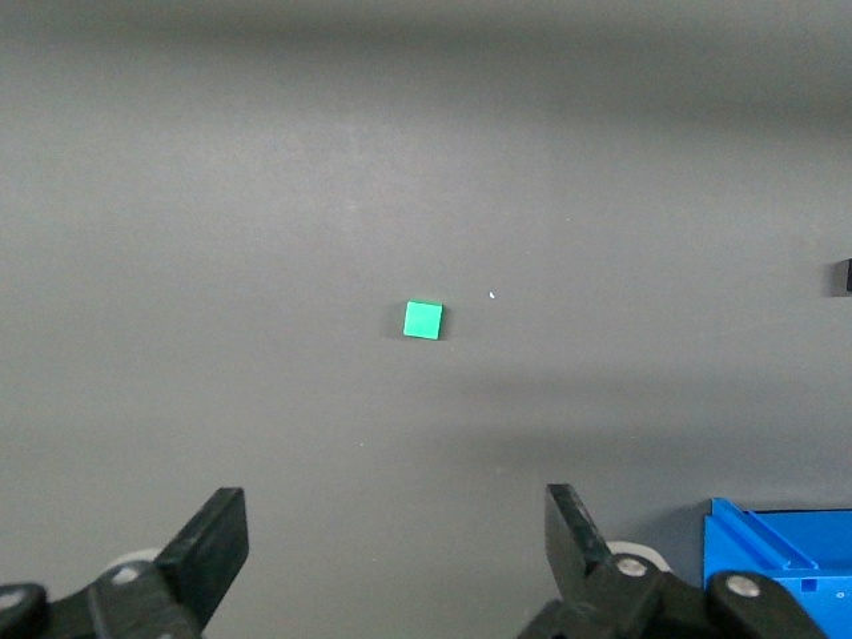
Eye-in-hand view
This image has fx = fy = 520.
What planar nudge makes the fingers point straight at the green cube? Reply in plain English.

Adjust 0 cm to the right and 4 cm up.

